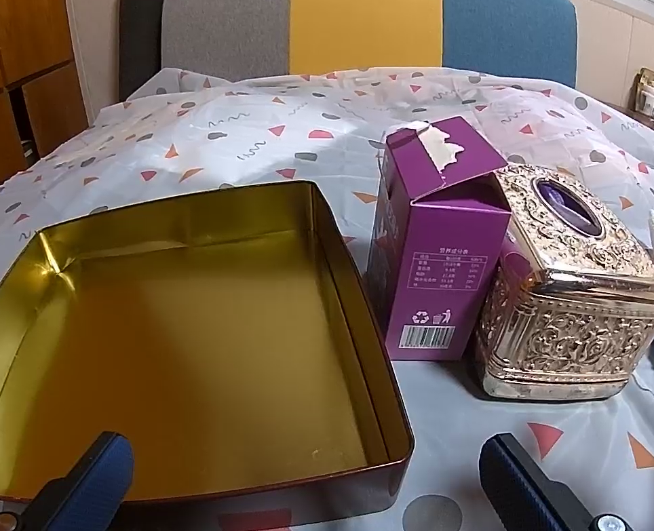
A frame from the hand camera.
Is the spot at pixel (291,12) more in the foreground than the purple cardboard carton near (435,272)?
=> no
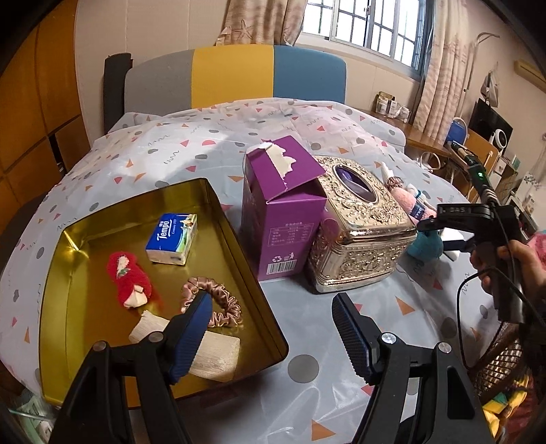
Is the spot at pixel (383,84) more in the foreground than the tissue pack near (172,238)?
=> no
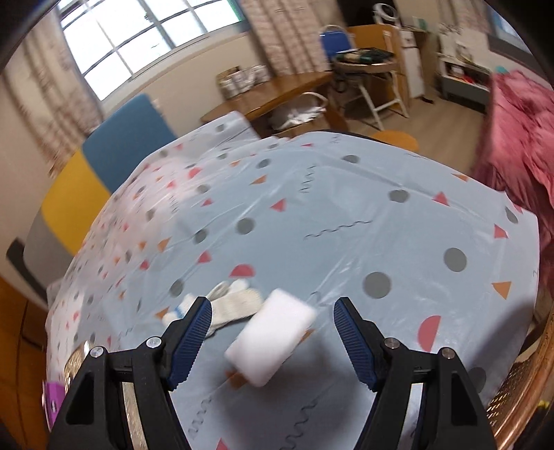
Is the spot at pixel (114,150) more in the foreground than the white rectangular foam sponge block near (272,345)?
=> no
